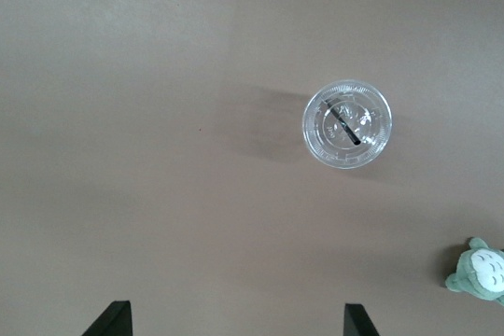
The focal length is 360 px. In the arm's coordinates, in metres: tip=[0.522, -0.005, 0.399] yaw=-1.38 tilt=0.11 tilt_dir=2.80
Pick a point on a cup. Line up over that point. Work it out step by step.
Cup: at (346, 125)
Spot straight below the gripper: (270, 165)
Error right in the picture ≈ 0.091 m
Error up in the picture ≈ 0.069 m
Picture right, in the arm's axes = (cos(yaw), sin(yaw)) = (cos(-1.38), sin(-1.38)) = (0.190, -0.982)
Picture up, in the arm's axes = (-sin(yaw), cos(yaw)) = (0.982, 0.190)
Move = error right · picture right + error up · picture up = 0.091 · (0.190, -0.982) + 0.069 · (0.982, 0.190) = (0.085, -0.076) m
New position = tip + move = (0.522, -0.005) + (0.085, -0.076) = (0.607, -0.081) m
Length of the move = √(0.085² + (-0.076)²) = 0.114 m
Already lined up (within 0.02 m)? 0.114 ≥ 0.02, so no
